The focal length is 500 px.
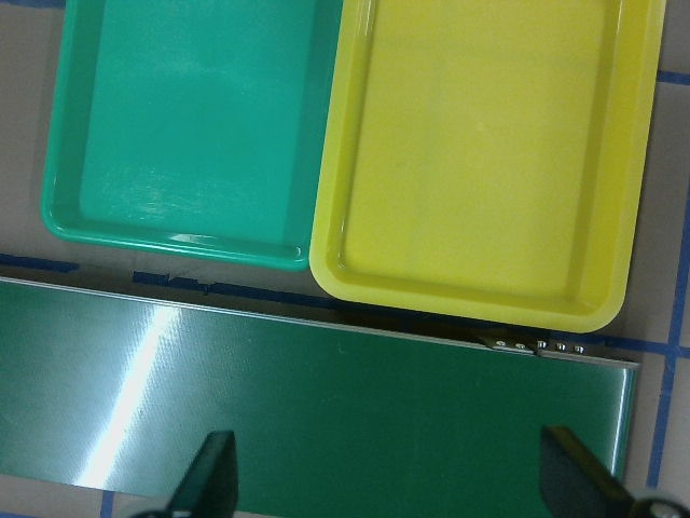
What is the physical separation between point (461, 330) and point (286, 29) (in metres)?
0.307

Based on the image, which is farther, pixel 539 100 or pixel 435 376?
pixel 539 100

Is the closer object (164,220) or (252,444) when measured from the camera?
(252,444)

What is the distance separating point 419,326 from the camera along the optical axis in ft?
1.450

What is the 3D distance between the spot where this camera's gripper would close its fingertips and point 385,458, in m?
0.236

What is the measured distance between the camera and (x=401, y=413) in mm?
376

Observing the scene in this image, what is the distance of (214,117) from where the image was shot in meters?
0.446

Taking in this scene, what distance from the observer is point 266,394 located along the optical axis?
38.0 cm

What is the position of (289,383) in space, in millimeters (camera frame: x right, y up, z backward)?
(-44, -94, -379)

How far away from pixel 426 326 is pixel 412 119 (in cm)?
18.2

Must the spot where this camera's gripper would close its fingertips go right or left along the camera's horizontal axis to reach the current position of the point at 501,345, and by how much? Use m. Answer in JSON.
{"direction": "right", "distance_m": 0.105}

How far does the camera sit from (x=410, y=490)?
14.82 inches

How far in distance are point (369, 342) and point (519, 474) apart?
0.148 metres

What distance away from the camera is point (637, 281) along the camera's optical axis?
434 millimetres

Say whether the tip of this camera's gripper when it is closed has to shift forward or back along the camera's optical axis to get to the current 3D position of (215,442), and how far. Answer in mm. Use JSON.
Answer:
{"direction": "back", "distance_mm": 24}

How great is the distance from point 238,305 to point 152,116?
0.611 ft

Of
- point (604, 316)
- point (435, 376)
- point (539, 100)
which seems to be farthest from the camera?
point (539, 100)

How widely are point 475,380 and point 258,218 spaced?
8.96 inches

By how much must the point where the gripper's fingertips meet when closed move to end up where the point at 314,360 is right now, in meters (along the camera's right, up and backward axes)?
(-0.037, -0.019, -0.218)

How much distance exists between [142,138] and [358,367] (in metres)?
0.278

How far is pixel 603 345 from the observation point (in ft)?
1.430

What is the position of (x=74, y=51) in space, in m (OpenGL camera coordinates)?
(-0.236, 0.180, -0.432)

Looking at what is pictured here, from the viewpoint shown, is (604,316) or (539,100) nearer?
(604,316)

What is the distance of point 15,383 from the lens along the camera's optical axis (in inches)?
15.20

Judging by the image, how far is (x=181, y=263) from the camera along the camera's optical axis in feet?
1.477

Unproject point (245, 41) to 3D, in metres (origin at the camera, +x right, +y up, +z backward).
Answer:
(-0.090, 0.193, -0.444)

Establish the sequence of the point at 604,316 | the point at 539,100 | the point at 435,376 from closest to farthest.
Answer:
the point at 435,376 < the point at 604,316 < the point at 539,100
